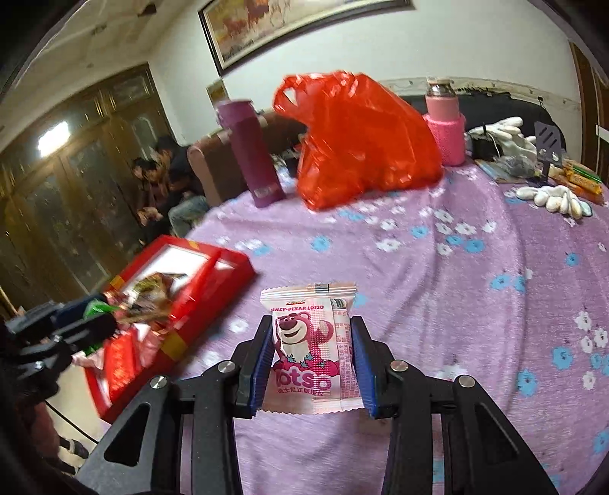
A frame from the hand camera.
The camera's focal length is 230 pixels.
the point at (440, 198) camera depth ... 28.7 centimeters
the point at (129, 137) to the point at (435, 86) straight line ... 340.6 centimeters
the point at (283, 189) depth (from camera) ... 48.5 centimeters
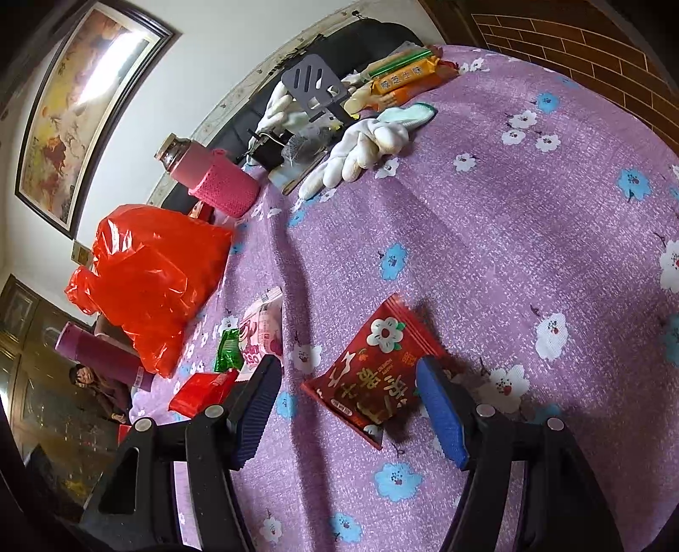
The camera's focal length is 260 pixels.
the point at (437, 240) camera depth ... 15.2 centimeters
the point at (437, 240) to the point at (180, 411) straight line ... 27.6 centimeters
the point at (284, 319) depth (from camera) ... 19.3 centimeters
